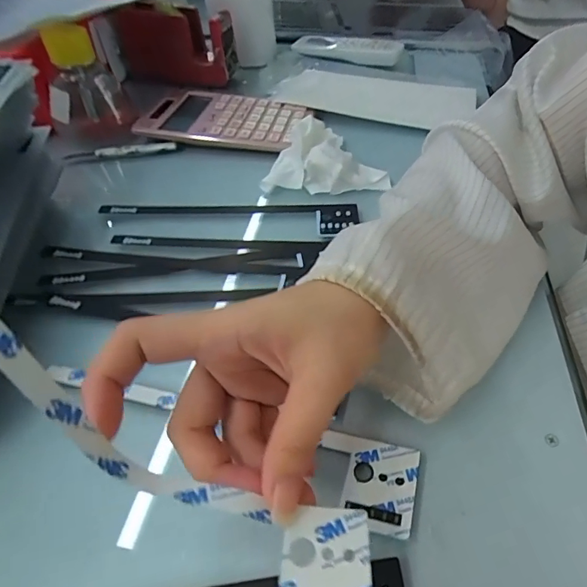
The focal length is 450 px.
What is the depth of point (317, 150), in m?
0.404
